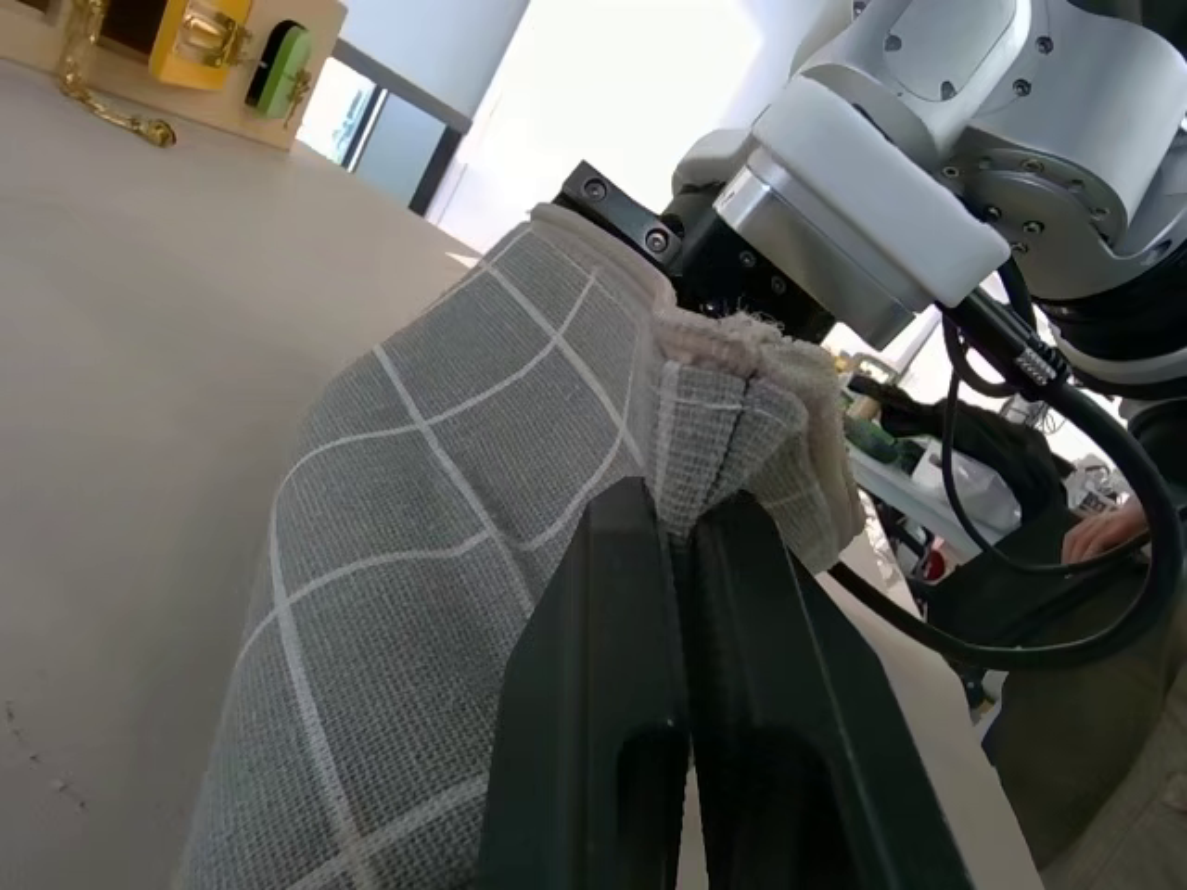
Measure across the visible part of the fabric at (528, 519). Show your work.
Actual size ≈ 9.0 cm
Endpoints: (195, 813), (755, 321)
Apparent size = √((755 − 195)² + (813 − 321)²) = 745 px
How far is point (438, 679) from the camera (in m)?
0.094
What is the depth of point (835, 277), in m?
0.146
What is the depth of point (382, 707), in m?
0.090
